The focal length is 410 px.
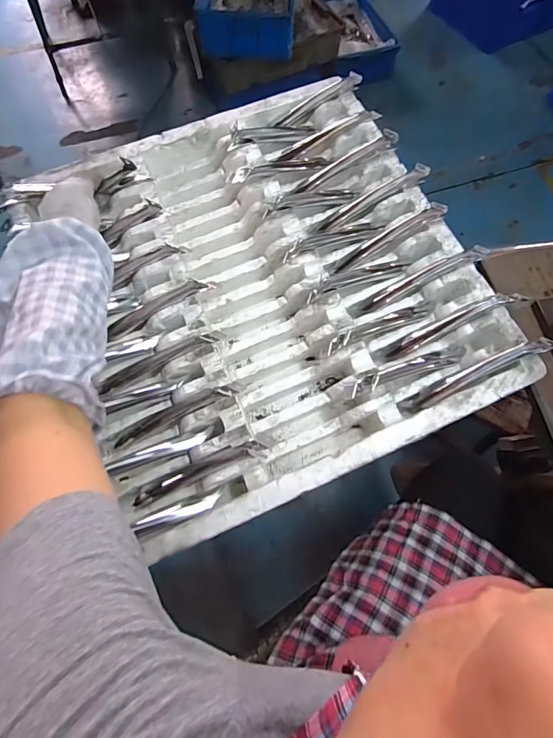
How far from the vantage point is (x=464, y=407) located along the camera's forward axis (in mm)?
469

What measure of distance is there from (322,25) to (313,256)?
5.190ft

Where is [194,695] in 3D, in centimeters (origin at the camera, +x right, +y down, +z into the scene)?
(-3.6, 14.0, 20.5)

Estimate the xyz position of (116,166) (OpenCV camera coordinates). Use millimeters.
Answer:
(-241, -308, 585)

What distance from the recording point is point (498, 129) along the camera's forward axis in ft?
5.15

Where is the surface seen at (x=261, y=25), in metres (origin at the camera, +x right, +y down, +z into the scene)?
(-0.055, -1.206, 1.286)

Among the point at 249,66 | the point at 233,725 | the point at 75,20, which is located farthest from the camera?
the point at 75,20

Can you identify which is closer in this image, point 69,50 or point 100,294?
point 100,294

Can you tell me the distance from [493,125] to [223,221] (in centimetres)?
161.6

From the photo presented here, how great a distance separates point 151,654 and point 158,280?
0.43 metres

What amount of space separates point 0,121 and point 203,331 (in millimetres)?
1898

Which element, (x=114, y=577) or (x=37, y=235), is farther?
(x=37, y=235)

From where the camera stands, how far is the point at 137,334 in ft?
1.77

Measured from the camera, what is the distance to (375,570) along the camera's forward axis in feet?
1.89

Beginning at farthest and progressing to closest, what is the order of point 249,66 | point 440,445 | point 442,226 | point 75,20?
point 75,20
point 249,66
point 440,445
point 442,226

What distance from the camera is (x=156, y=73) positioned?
69.76 inches

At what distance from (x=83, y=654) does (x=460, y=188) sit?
1695mm

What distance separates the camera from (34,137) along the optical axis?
1.62 m

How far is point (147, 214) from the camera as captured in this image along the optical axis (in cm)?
54.2

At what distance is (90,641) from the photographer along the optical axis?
0.653ft

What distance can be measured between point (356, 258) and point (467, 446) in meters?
0.82

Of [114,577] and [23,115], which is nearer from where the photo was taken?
[114,577]

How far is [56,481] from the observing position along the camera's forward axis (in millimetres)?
306
